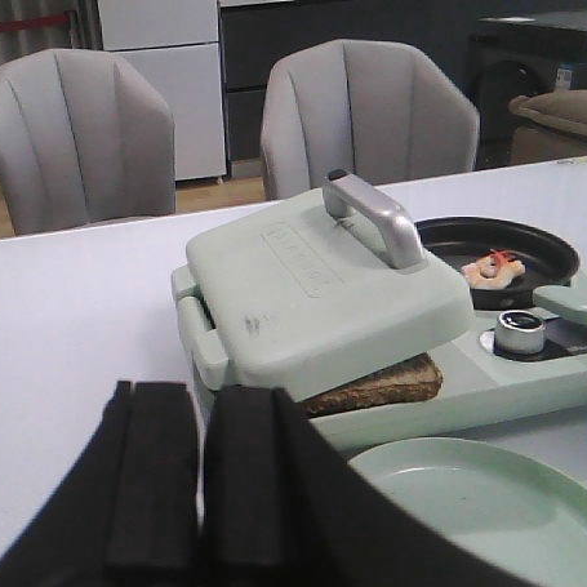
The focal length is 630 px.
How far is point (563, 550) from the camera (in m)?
0.376
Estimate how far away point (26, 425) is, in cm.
53.2
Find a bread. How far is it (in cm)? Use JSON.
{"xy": [412, 379], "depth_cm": 42.1}
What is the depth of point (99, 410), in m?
0.543
